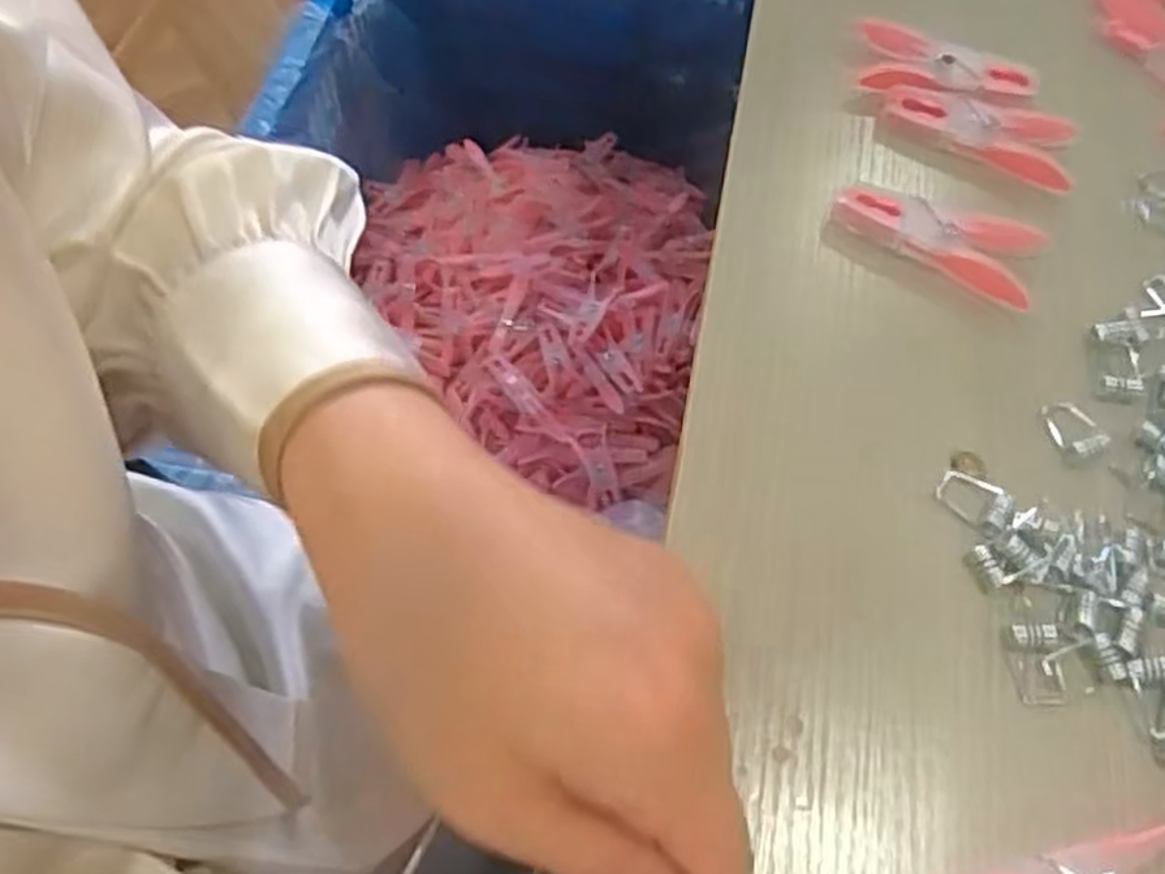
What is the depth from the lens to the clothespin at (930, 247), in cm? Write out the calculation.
Opposite edges: (831, 218), (1026, 289)
Actual span across the view ≈ 7.7 cm
Apparent span = √((1026 − 831)² + (289 − 218)²) = 208 px
Focal length ≈ 960 px
Depth = focal length × actual span / apparent span = 960 × 7.7 / 208 = 35.5 cm
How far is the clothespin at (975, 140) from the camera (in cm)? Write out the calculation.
Opposite edges: (880, 100), (1072, 183)
Actual span across the view ≈ 8.5 cm
Apparent span = √((1072 − 880)² + (183 − 100)²) = 209 px
Depth = focal length × actual span / apparent span = 960 × 8.5 / 209 = 39.0 cm
